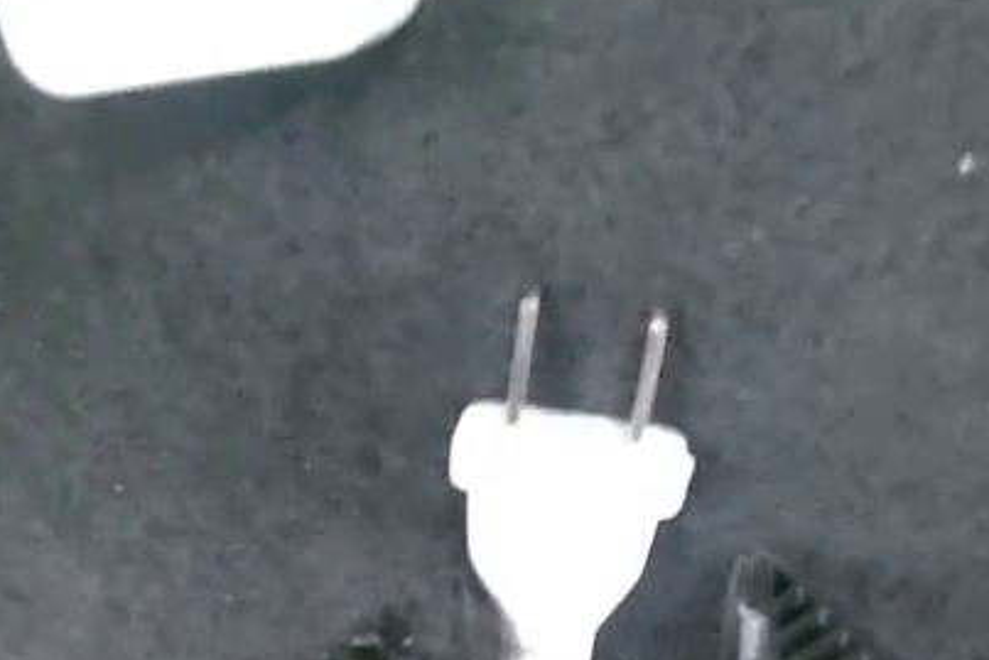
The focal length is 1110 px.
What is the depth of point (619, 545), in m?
0.116
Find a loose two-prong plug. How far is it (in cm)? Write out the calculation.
Pixel: (563, 509)
Opposite edges: (450, 470), (645, 563)
Size in pixels = sqrt((645 - 450)^2 + (563 - 470)^2) = 216 px
Physical size: about 2.3 cm
Distance = focal length * physical size / size in pixels = 1110 * 2.3 / 216 = 11.8 cm
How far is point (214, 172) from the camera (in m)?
0.111
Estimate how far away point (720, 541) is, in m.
0.127
